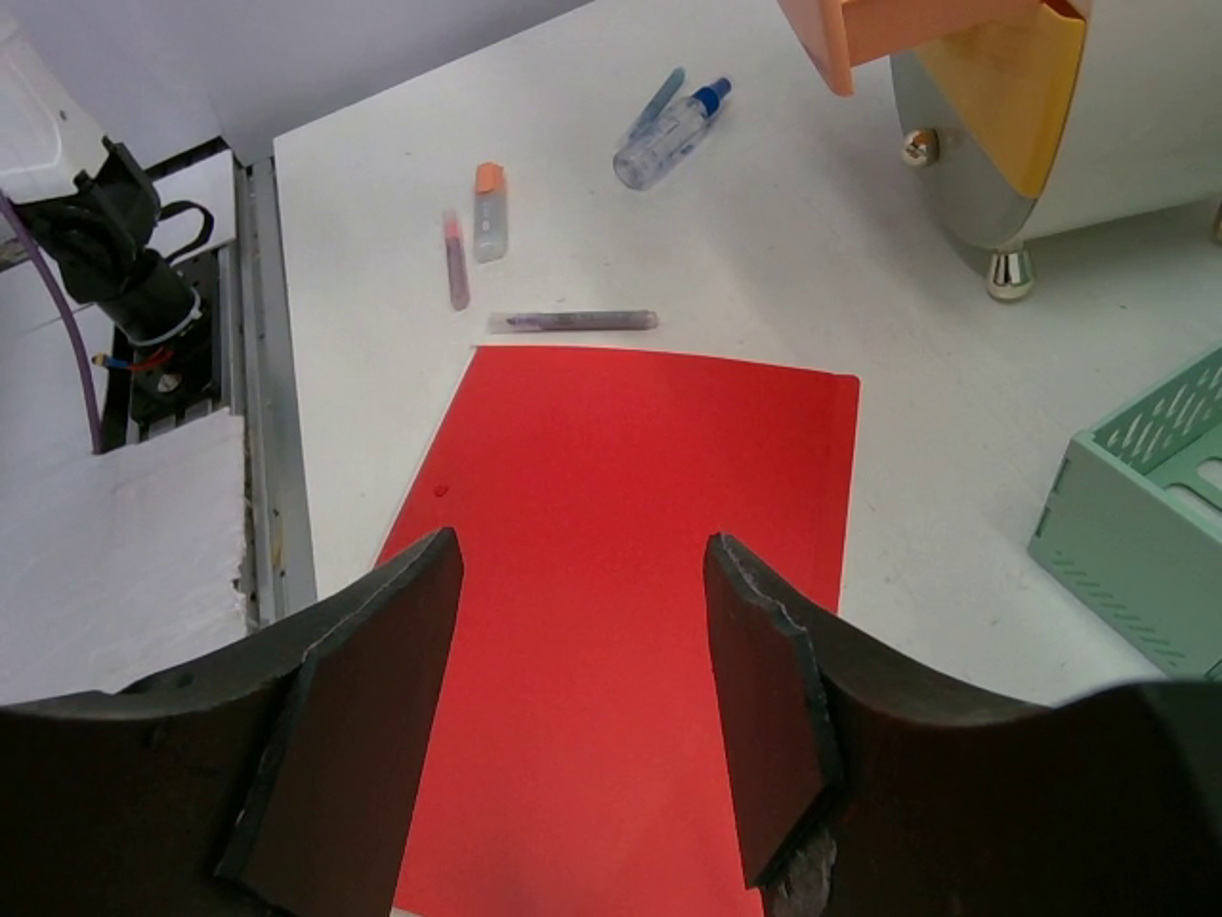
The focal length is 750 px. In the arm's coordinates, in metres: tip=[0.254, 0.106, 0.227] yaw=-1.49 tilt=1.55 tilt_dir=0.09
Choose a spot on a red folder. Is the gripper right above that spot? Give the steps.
Red folder: at (583, 469)
Where the gripper would land: (700, 808)
Offset right in the picture ≈ -0.053 m
Offset up in the picture ≈ 0.182 m
Picture right, in the arm's axes = (cos(yaw), sin(yaw)) = (cos(-1.49), sin(-1.49)) = (0.081, -0.997)
Picture up, in the arm's axes = (-sin(yaw), cos(yaw)) = (0.997, 0.081)
Move = offset right × picture right + offset up × picture up = -0.053 × (0.081, -0.997) + 0.182 × (0.997, 0.081) = (0.177, 0.068) m
Goal = tip + move = (0.254, 0.106) + (0.177, 0.068) = (0.431, 0.174) m
Length of the move = √(0.177² + 0.068²) = 0.190 m
Lined up (within 0.02 m)? 0.190 ≥ 0.02, so no
